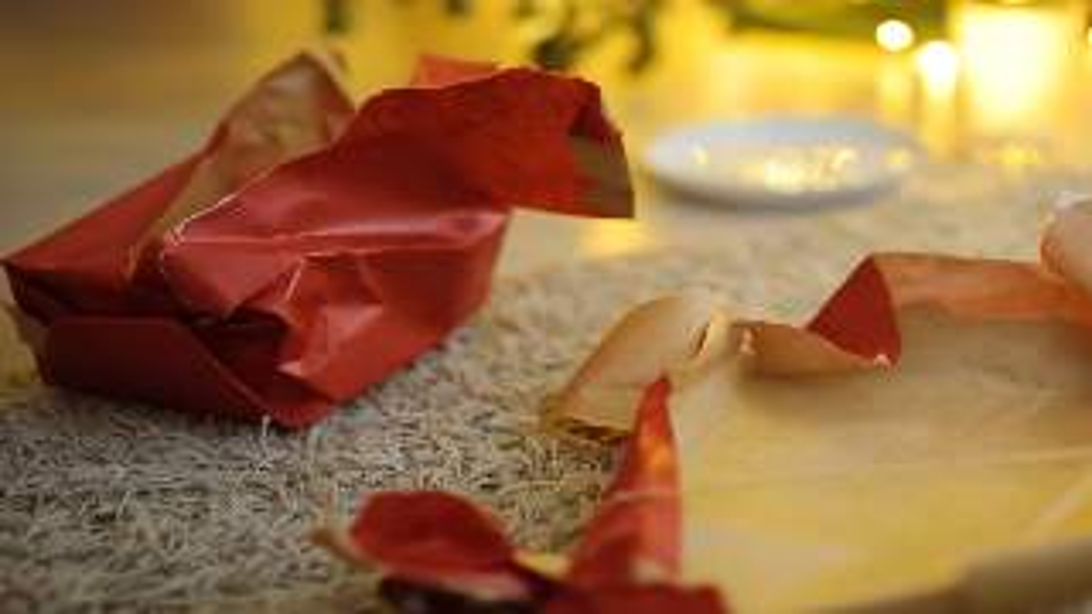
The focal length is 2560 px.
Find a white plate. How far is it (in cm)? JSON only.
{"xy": [783, 162], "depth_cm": 187.7}
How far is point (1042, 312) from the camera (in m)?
1.363
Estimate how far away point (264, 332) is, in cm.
138.7
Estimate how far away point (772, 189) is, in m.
1.785
